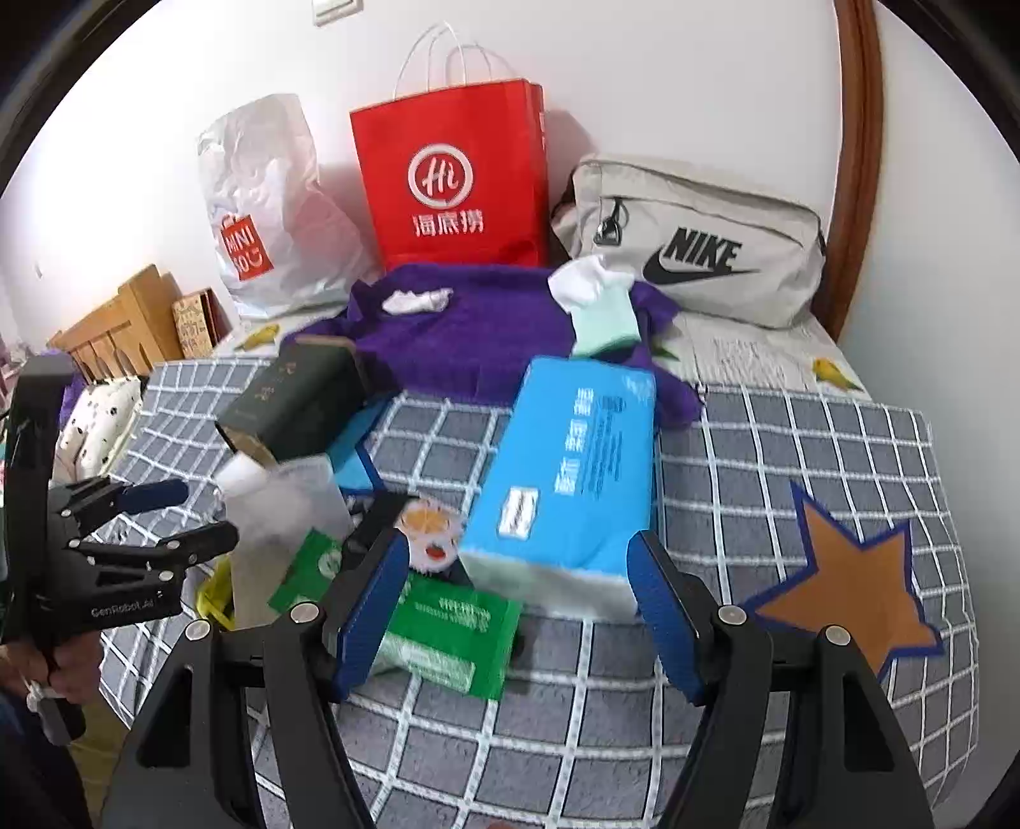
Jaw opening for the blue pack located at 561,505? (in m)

0.084 metres

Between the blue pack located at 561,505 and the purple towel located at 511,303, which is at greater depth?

the purple towel

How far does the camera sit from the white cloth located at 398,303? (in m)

0.448 metres

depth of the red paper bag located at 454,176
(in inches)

15.7 inches

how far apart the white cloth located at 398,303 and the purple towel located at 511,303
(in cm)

13.9 centimetres

